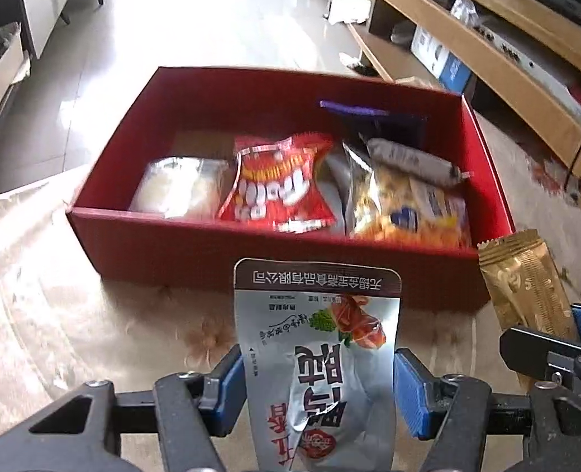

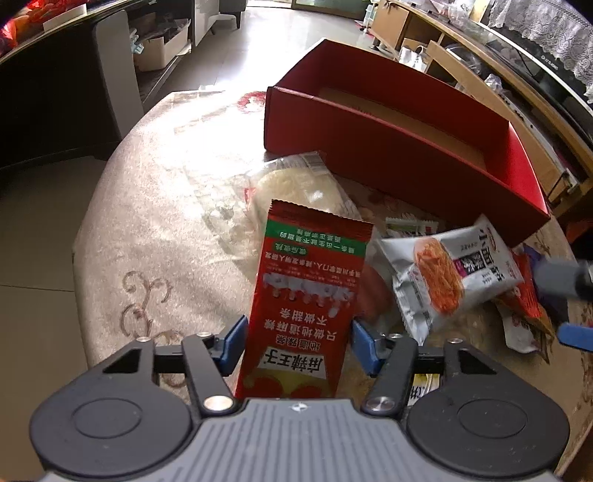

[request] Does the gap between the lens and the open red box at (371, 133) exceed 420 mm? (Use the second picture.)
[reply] Nope
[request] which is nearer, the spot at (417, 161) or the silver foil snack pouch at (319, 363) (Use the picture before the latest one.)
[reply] The silver foil snack pouch at (319, 363)
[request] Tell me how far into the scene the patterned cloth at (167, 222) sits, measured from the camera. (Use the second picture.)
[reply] About 191 mm
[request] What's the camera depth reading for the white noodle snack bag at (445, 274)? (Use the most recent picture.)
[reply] About 149 mm
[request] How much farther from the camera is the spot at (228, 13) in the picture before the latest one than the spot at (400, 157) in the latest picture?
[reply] 1088 mm
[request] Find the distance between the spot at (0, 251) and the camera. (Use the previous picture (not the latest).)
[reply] About 281 mm
